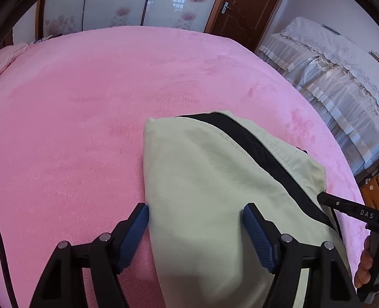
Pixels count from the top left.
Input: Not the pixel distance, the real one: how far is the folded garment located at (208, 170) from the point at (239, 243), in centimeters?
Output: 5.8 centimeters
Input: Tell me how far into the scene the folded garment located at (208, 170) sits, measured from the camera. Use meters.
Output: 0.119 meters
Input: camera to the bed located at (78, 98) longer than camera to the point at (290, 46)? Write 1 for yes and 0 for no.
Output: 0
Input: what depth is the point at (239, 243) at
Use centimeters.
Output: 9.2 centimeters
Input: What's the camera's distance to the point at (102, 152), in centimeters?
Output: 17.3 centimeters
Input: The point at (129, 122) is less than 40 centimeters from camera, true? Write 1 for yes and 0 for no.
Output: 1
